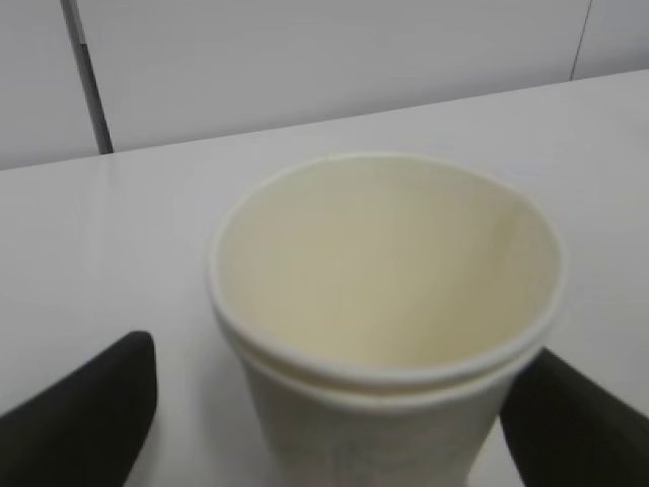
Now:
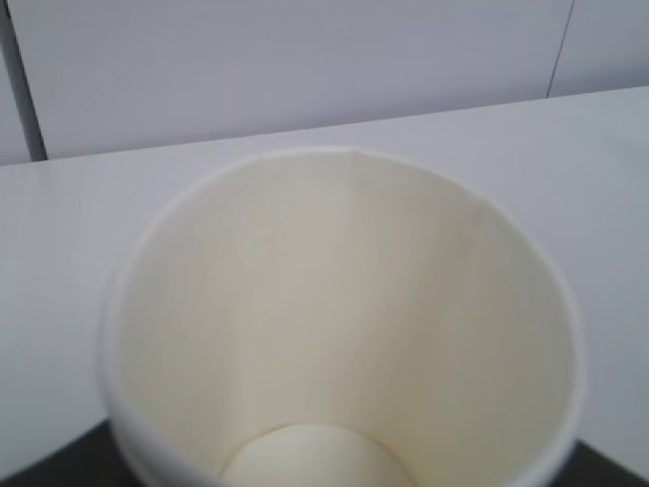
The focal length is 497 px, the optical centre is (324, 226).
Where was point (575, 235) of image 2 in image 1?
[588, 211]
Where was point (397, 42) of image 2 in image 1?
[423, 33]
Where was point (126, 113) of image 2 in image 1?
[179, 107]
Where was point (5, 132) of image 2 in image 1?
[77, 127]
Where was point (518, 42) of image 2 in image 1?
[540, 28]
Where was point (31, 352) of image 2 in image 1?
[125, 310]
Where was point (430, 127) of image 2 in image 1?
[455, 113]
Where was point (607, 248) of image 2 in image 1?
[618, 222]
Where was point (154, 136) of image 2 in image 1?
[203, 128]
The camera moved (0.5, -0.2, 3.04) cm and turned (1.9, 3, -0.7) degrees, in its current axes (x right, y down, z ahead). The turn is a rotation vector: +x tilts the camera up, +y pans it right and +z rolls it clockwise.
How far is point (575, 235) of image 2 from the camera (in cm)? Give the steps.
Same point in image 1: (588, 211)
Lens distortion: small
Without the rotation = (588, 211) rotated by (-1.9, -3, 0.7) degrees = (555, 231)
Shift in x = 555 − 575 = -20 px
Pixels from centre = 555 − 324 = 231 px
Depth = (focal length × move right − pixels from centre × move ahead) / shift = (497 × 0.5 − 231 × 3.04) / (-20) = (248.5 − 702.24) / (-20) = -453.74 / (-20) = 22.7 cm
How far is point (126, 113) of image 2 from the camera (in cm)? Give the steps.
Same point in image 1: (179, 107)
Lens distortion: small
Without the rotation = (179, 107) rotated by (-1.9, -3, 0.7) degrees = (153, 121)
Shift in x = 153 − 126 = 27 px
Pixels from centre = 153 − 324 = -171 px
Depth = (focal length × move right − pixels from centre × move ahead) / shift = (497 × 0.5 − (-171) × 3.04) / 27 = (248.5 − (-519.84)) / 27 = 768.34 / 27 = 28.5 cm
